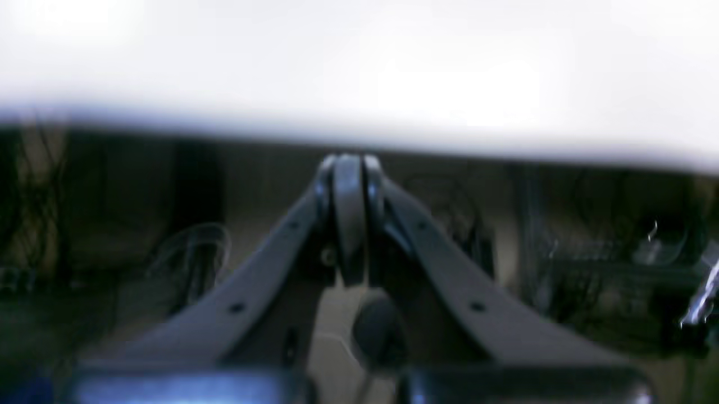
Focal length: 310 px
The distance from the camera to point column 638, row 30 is 21.8 cm.
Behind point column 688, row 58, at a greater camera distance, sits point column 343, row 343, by 58.7 cm.
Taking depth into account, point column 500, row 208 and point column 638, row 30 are 61.3 cm apart.
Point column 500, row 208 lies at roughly 79.3 cm from the camera.
